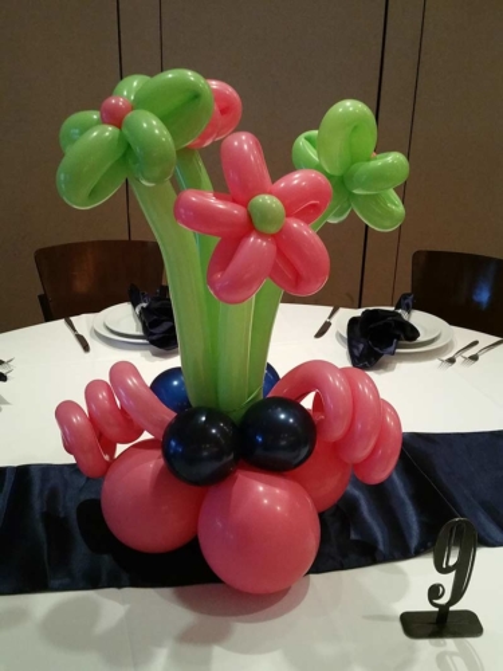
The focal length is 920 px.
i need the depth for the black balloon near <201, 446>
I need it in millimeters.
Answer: 1301 millimeters
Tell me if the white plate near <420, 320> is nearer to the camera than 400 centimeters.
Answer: yes
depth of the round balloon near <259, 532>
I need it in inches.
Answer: 50.9 inches
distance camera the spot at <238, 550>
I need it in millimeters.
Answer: 1296 millimeters
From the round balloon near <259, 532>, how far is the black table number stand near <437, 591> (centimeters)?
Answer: 26.0 centimeters
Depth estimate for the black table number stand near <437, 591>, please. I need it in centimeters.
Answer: 127.3 centimeters
